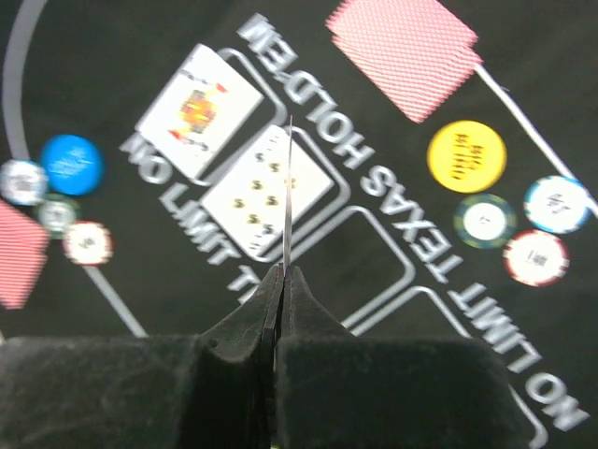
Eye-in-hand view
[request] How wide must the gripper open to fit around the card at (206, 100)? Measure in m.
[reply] 0.088 metres.
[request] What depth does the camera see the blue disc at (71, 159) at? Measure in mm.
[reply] 309 millimetres.
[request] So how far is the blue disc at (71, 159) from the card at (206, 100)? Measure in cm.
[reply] 12.9 centimetres.
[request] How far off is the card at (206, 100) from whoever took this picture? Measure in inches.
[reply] 11.5 inches.
